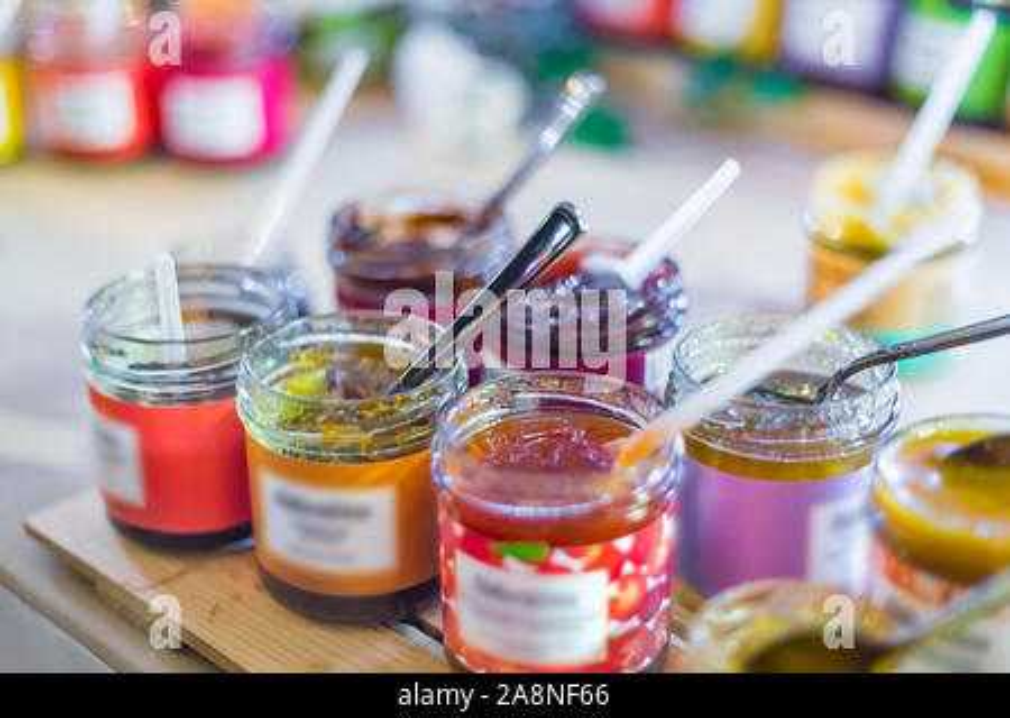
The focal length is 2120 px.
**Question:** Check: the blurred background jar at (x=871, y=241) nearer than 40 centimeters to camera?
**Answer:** nope

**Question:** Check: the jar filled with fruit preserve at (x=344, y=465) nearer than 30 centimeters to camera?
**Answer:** nope

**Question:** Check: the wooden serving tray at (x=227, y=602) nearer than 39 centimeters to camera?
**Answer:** nope

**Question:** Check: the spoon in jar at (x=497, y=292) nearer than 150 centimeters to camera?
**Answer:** yep

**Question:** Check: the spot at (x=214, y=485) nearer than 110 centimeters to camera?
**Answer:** yep

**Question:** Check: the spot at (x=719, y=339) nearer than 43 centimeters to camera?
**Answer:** nope

